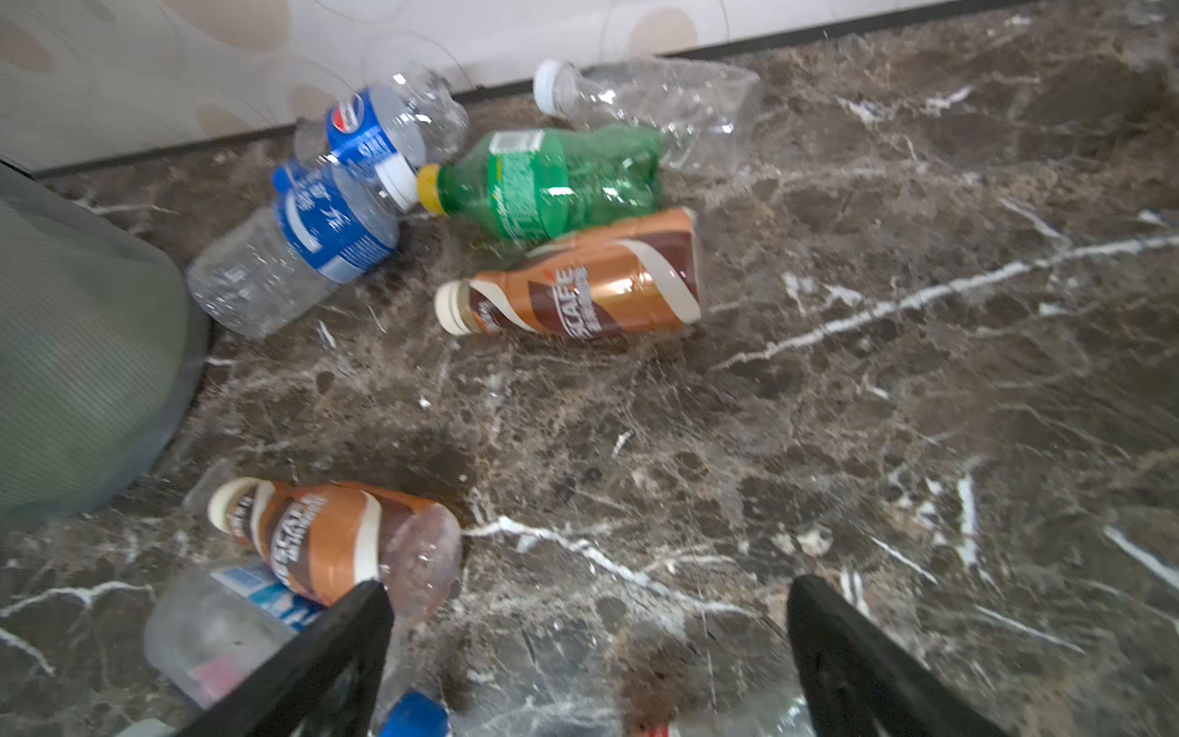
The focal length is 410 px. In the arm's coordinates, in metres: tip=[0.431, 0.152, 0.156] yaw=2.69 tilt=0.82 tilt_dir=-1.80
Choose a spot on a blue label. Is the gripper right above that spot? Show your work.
Blue label: at (321, 226)
Spot straight below the gripper: (644, 548)
Gap right in the picture ≈ -0.192 m
Gap up in the picture ≈ 0.183 m
Picture right, in the arm's axes = (cos(yaw), sin(yaw)) = (cos(2.69), sin(2.69)) = (-0.900, 0.436)
Picture up, in the arm's axes = (-sin(yaw), cos(yaw)) = (-0.436, -0.900)
Move = gap right × picture right + gap up × picture up = -0.192 × (-0.900, 0.436) + 0.183 × (-0.436, -0.900) = (0.093, -0.248) m
Target = tip + move = (0.431, 0.152) + (0.093, -0.248) = (0.524, -0.096) m
Length of the move = √(0.093² + (-0.248)²) = 0.265 m
Lined up (within 0.02 m)? 0.265 ≥ 0.02, so no
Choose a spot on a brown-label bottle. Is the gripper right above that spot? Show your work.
Brown-label bottle: at (611, 280)
Spot straight below the gripper: (644, 548)
Gap right in the picture ≈ -0.004 m
Gap up in the picture ≈ 0.123 m
Picture right, in the arm's axes = (cos(yaw), sin(yaw)) = (cos(2.69), sin(2.69)) = (-0.900, 0.436)
Picture up, in the arm's axes = (-sin(yaw), cos(yaw)) = (-0.436, -0.900)
Move = gap right × picture right + gap up × picture up = -0.004 × (-0.900, 0.436) + 0.123 × (-0.436, -0.900) = (-0.050, -0.112) m
Target = tip + move = (0.431, 0.152) + (-0.050, -0.112) = (0.381, 0.040) m
Length of the move = √((-0.050)² + (-0.112)²) = 0.123 m
Lined up (within 0.02 m)? 0.123 ≥ 0.02, so no
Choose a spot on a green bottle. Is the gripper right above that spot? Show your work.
Green bottle: at (538, 185)
Spot straight below the gripper: (644, 548)
Gap right in the picture ≈ -0.046 m
Gap up in the picture ≈ 0.187 m
Picture right, in the arm's axes = (cos(yaw), sin(yaw)) = (cos(2.69), sin(2.69)) = (-0.900, 0.436)
Picture up, in the arm's axes = (-sin(yaw), cos(yaw)) = (-0.436, -0.900)
Move = gap right × picture right + gap up × picture up = -0.046 × (-0.900, 0.436) + 0.187 × (-0.436, -0.900) = (-0.040, -0.188) m
Target = tip + move = (0.431, 0.152) + (-0.040, -0.188) = (0.391, -0.036) m
Length of the move = √((-0.040)² + (-0.188)²) = 0.192 m
Lined up (within 0.02 m)? 0.192 ≥ 0.02, so no
